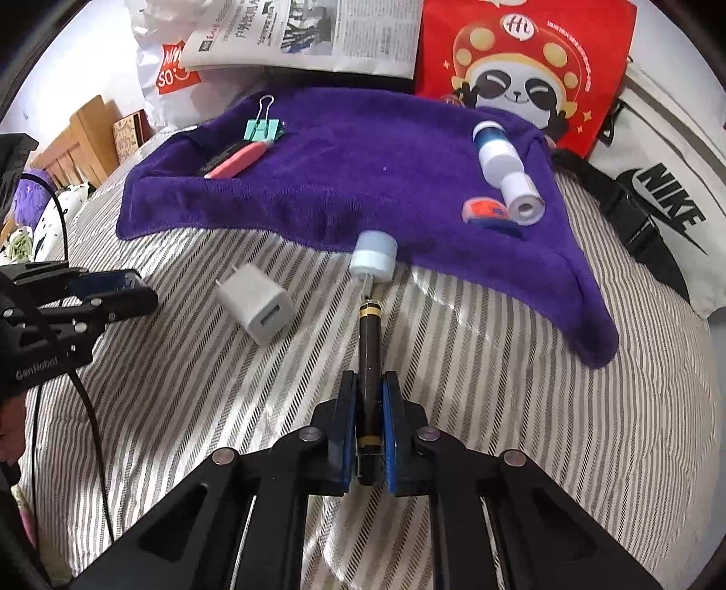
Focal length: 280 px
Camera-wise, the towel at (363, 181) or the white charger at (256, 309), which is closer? the white charger
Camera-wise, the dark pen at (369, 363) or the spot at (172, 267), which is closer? the dark pen at (369, 363)
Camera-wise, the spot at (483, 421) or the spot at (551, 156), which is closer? the spot at (483, 421)
